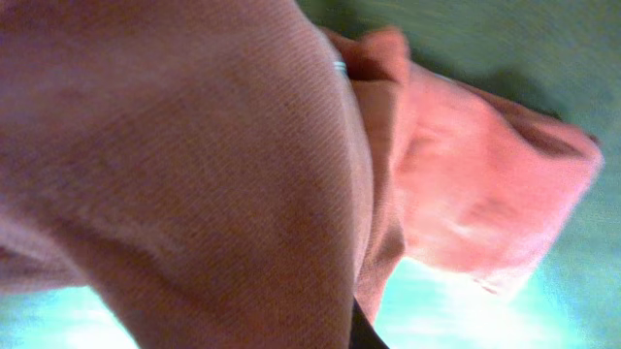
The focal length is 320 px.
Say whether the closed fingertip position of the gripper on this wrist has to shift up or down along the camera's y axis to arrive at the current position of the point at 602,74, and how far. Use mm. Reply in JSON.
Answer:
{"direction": "up", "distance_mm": 109}

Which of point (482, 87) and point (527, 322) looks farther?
point (527, 322)

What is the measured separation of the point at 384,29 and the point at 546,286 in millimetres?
297

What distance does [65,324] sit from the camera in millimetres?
316

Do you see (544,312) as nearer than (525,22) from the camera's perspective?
No

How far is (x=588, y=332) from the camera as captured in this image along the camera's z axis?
337 millimetres

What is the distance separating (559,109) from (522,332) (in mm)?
242

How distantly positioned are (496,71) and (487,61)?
0.035ft

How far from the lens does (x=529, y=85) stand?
0.235m

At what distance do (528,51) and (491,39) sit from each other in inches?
1.20

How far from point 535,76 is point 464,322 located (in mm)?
247

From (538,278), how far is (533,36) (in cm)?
22.8

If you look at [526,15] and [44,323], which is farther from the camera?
[44,323]

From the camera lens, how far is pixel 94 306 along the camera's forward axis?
307mm

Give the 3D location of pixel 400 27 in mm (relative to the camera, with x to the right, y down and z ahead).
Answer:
(62, -103, 218)

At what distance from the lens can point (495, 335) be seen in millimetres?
336

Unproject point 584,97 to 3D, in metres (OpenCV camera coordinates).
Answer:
(0.211, -0.060, 0.240)

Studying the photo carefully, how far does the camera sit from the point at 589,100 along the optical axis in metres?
0.241

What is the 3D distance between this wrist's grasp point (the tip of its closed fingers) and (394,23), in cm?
19.4

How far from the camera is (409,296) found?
31.1 centimetres

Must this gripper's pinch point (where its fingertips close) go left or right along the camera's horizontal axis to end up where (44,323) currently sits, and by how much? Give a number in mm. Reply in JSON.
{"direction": "left", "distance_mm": 268}

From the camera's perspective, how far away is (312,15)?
214 millimetres

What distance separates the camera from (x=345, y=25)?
0.710 feet

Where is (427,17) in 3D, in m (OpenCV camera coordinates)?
(0.080, -0.109, 0.216)

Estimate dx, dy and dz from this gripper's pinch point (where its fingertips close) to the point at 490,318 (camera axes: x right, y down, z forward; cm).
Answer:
(18.8, 11.6, 23.1)
